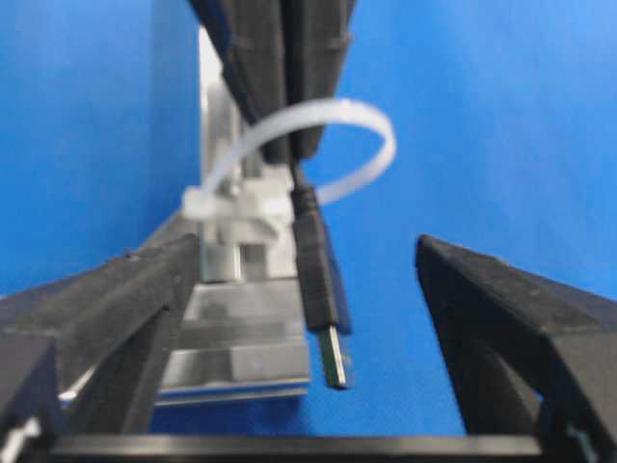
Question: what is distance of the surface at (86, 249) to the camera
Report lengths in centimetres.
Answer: about 19.6 cm

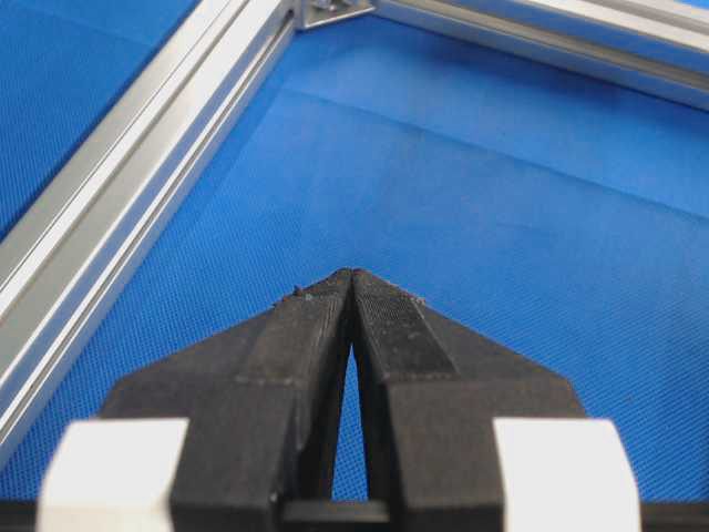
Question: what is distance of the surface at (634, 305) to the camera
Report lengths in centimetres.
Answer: about 23.1 cm

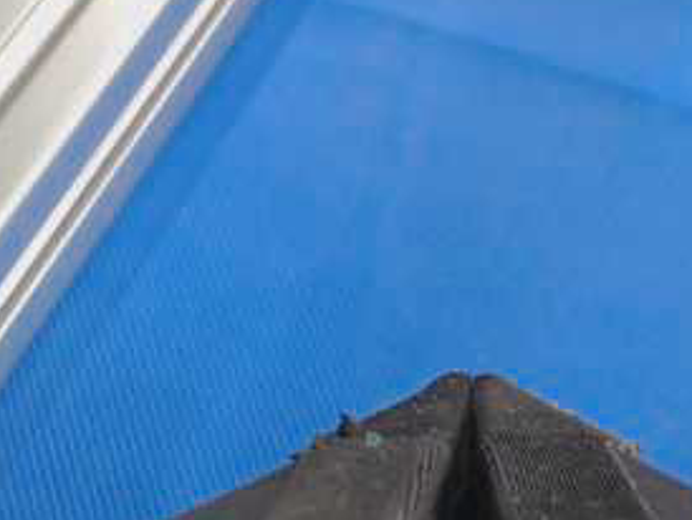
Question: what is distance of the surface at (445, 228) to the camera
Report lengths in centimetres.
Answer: about 25.7 cm

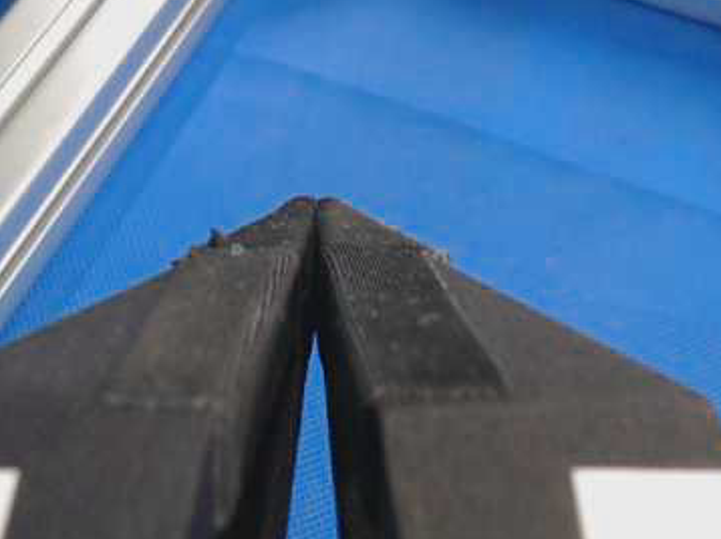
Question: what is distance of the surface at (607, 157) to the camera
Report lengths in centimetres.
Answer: about 27.9 cm

